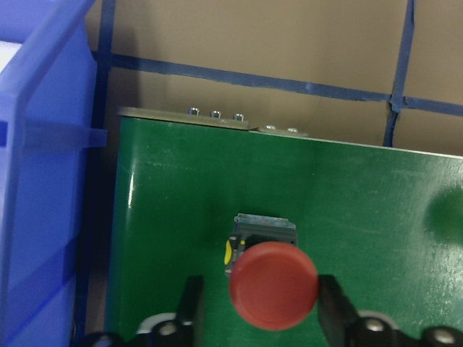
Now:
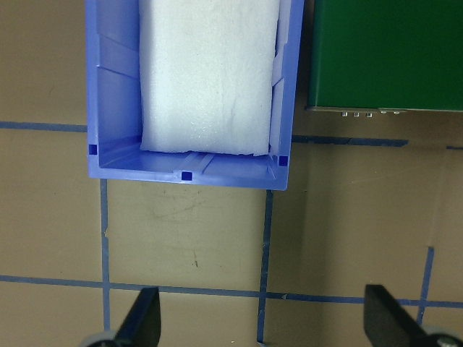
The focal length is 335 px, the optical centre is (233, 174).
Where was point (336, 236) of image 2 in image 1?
out of view
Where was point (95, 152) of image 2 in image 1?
out of view
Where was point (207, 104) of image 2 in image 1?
out of view
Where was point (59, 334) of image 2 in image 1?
out of view
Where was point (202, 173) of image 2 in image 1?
out of view
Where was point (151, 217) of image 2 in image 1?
out of view
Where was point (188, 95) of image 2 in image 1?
out of view
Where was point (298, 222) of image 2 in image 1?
out of view
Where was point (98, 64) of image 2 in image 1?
out of view
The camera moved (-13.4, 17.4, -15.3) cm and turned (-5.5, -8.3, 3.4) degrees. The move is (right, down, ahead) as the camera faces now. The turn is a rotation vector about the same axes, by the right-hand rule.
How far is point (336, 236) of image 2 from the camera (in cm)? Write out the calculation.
In image 1: out of view, so can't triangulate
Estimated depth ≈ 48.9 cm
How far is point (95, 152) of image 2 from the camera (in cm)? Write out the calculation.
In image 1: out of view, so can't triangulate
Estimated depth ≈ 33.5 cm
